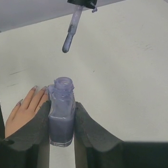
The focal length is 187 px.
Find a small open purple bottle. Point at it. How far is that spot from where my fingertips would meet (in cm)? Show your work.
Where the fingertips would meet: pixel (62, 107), depth ≈ 14.9 cm
Small open purple bottle: pixel (60, 119), depth ≈ 11.6 cm
Forward = object depth - fingertip depth = 11.6 - 14.9 = -3.3 cm
Right of the fingertips ≈ -0.1 cm
Down from the fingertips ≈ 0.3 cm
Total distance = sqrt(forward^2 + right^2 + down^2) = sqrt((-3.3)^2 + (-0.1)^2 + 0.3^2) = 3.3 cm
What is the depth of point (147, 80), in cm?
51.0
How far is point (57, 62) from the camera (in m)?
0.564
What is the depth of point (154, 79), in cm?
51.2
